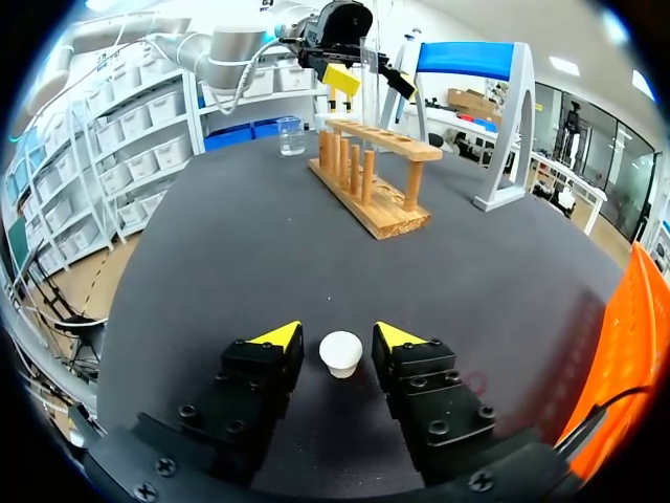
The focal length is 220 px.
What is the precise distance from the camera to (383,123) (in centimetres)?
43.4

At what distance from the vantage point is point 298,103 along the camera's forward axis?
200.8 centimetres

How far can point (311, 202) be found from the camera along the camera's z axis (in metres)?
0.277

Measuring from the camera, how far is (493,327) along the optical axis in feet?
0.417

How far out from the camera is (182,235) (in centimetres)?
23.0

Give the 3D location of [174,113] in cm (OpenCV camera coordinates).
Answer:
(-136.4, -107.9, 119.2)

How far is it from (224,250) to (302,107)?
2394 millimetres

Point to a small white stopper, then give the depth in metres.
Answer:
(341, 352), 0.100 metres

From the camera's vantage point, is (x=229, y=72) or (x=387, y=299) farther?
(x=229, y=72)

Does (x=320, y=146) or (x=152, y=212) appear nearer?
(x=320, y=146)

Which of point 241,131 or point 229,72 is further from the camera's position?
point 241,131

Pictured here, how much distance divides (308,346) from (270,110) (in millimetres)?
2459

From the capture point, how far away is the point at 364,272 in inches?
7.06

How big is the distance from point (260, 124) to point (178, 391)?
231.6 centimetres

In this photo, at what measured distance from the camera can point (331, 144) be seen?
298mm

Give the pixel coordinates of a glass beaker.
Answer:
(292, 135)

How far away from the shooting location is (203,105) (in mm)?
1288

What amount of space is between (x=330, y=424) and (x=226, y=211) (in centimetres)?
27.4

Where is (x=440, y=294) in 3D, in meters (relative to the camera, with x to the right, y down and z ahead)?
(0.079, 0.039, 0.157)
